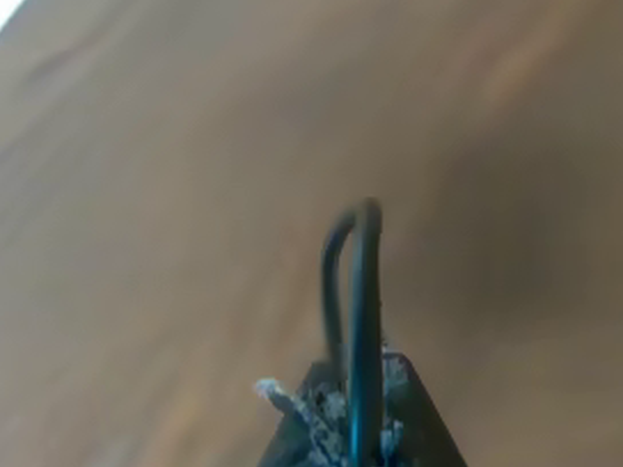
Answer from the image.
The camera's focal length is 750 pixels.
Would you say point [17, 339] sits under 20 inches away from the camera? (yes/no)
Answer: Yes
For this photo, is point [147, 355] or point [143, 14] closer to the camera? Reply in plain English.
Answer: Point [147, 355] sits closer.
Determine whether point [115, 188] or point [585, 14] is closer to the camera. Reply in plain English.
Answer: Point [585, 14] is nearer the lens.
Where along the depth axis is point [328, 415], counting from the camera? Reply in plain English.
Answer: 3.5 inches from the camera.
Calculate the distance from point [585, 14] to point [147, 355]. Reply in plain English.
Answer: approx 9.3 inches
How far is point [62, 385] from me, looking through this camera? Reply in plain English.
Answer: I'd estimate 14.1 inches.
